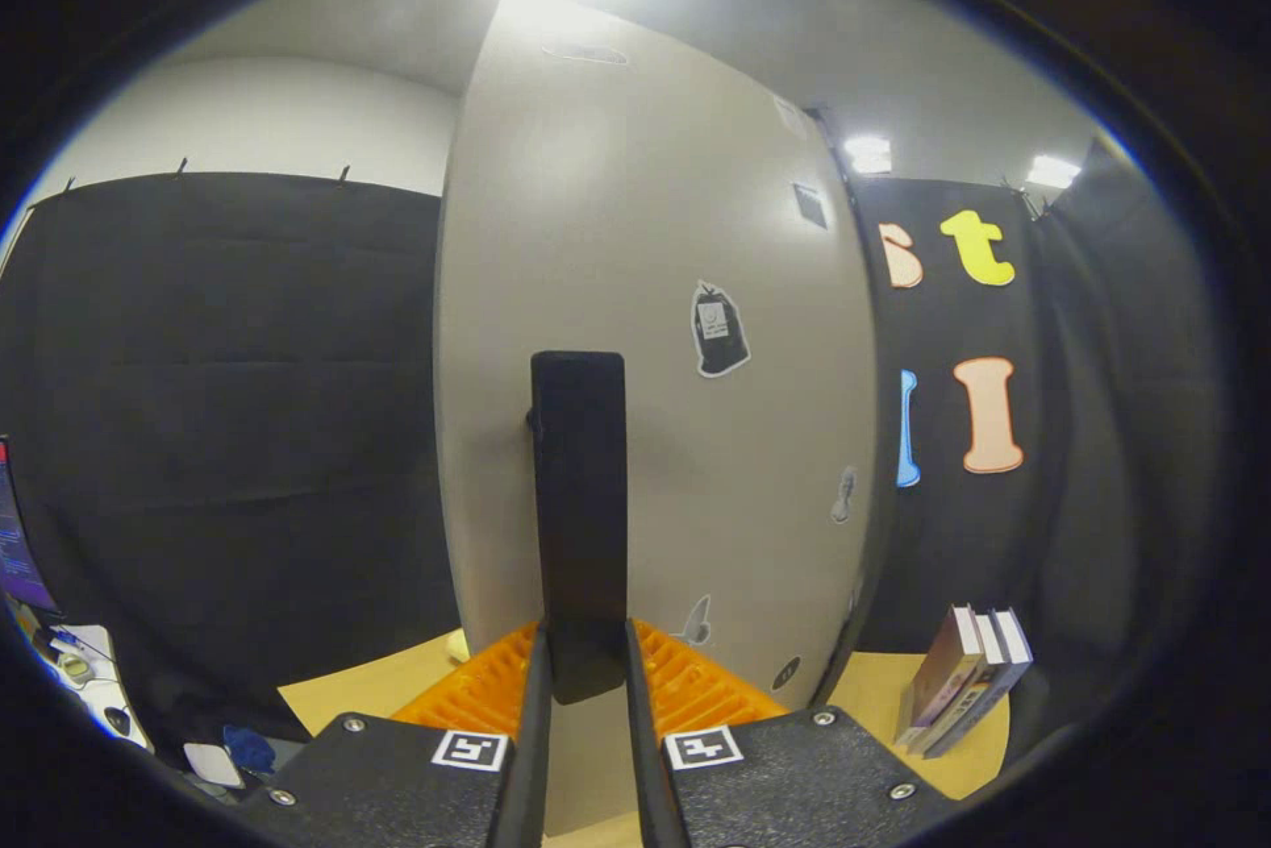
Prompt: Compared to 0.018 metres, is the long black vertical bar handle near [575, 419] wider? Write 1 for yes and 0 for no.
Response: 1

